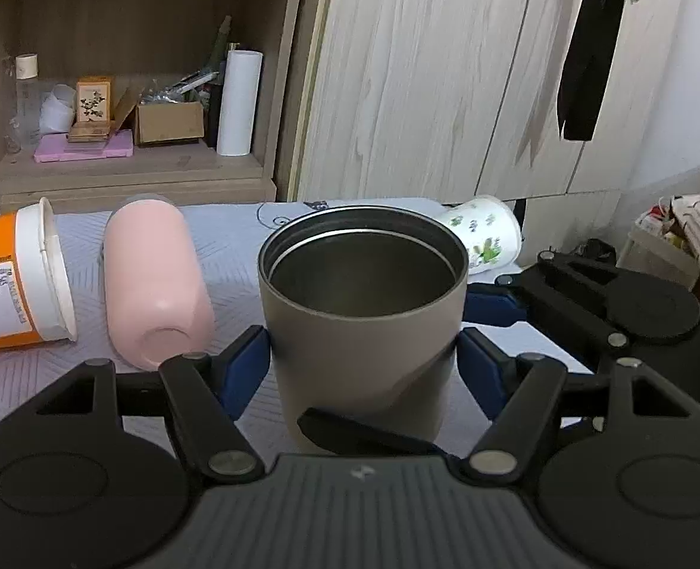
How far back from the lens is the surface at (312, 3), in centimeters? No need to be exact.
53
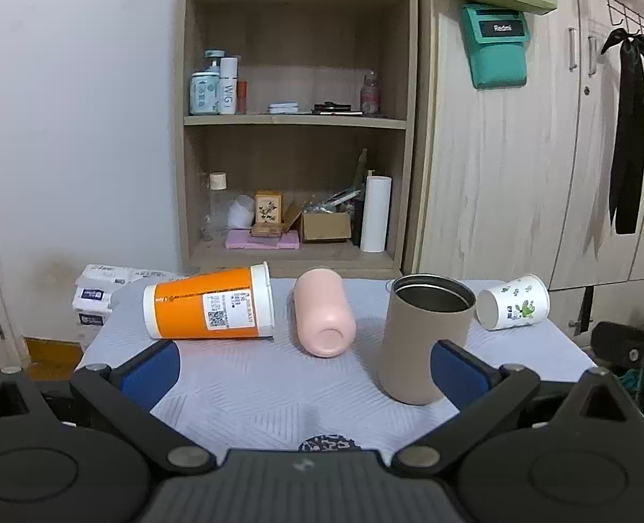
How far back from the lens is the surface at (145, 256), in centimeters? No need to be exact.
119
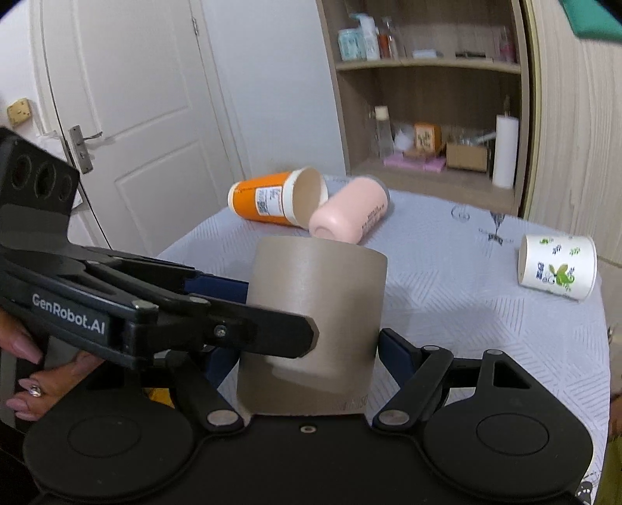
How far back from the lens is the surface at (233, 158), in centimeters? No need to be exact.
146
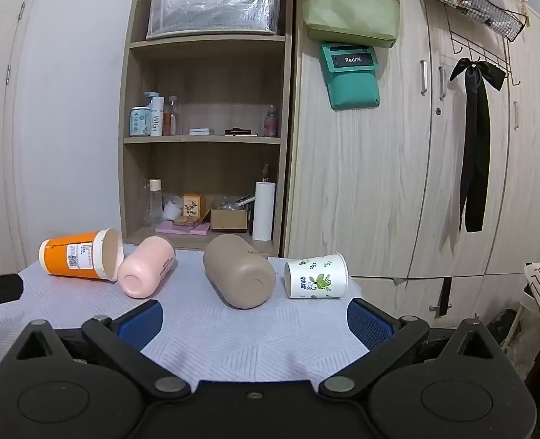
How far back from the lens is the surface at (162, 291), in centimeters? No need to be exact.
39
